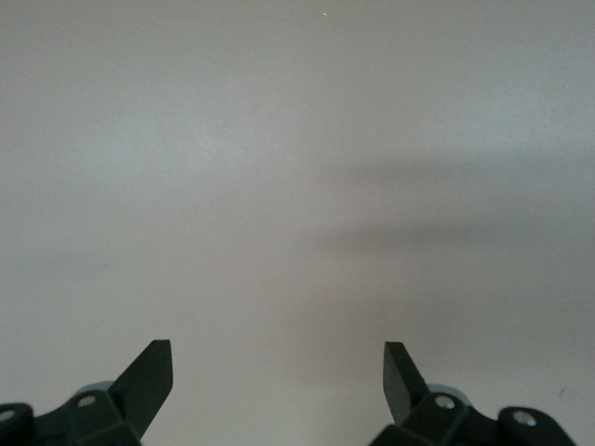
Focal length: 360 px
- Guess how far the spot at x=466, y=237 is from the lens.
- 51.6 cm
- Which is farther away in this picture, the spot at x=452, y=417 or the spot at x=58, y=164?
- the spot at x=58, y=164
- Estimate depth: the spot at x=498, y=177.
- 49.4 cm
- Estimate the camera's range to the spot at x=383, y=92.
- 48.2 cm
- If you measured straight from the spot at x=383, y=92 to the spot at x=452, y=417 with a ruler, what would you get?
- 46.1 cm
- How far away from the viewer does the spot at x=550, y=248 sit?
- 51.2 cm
- I'm wondering how far the spot at x=466, y=237 is from the spot at x=58, y=164.
- 60.4 cm
